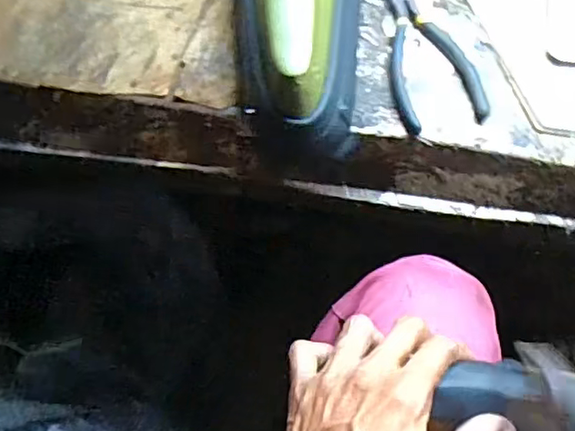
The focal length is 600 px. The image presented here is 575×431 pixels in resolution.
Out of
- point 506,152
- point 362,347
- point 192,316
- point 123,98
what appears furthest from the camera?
point 192,316

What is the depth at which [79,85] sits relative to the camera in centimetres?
47.9

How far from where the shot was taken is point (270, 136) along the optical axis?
0.482m

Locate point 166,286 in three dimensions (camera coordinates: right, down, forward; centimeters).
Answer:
(-16.1, 9.7, 85.7)

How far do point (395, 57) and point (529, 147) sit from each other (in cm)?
12.5

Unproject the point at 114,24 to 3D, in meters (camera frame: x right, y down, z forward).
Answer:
(-0.134, -0.152, 0.496)

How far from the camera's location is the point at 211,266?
867 millimetres

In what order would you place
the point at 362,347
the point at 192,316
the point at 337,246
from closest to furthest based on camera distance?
the point at 362,347
the point at 192,316
the point at 337,246

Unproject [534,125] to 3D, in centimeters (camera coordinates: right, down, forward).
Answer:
(19.1, -6.9, 44.0)

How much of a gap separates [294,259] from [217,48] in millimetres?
487

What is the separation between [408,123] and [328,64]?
8.4 cm

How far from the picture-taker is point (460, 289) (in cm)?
47.3

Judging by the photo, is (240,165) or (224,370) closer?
(240,165)

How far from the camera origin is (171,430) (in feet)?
2.682

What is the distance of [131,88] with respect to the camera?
1.563ft

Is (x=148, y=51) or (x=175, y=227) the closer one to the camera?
(x=148, y=51)

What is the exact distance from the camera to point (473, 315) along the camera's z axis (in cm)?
46.5

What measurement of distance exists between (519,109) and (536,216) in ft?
0.291

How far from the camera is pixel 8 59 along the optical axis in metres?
0.499

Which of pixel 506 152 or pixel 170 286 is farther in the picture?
pixel 170 286

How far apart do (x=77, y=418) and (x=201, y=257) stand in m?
0.262

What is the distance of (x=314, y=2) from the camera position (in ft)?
1.250

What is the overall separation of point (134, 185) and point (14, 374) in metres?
0.308
